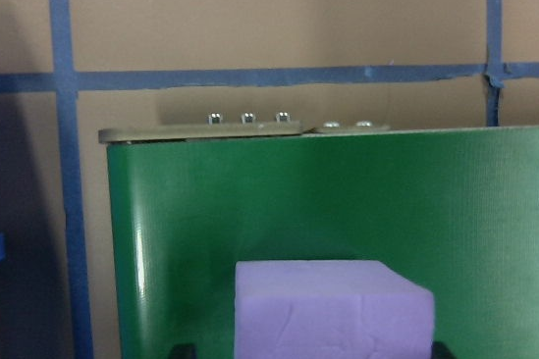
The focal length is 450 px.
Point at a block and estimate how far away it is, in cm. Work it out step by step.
Position in the image: (333, 345)
Edge pixels: (234, 347), (431, 347)
Span in the image = 431 - 234 = 197 px
Actual span ≈ 6.2 cm
Distance from the camera = focal length · actual span / span in the image = 450 · 6.2 / 197 = 14.2 cm
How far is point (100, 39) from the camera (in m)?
0.238
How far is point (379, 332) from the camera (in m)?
0.141
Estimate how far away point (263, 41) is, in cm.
24.9
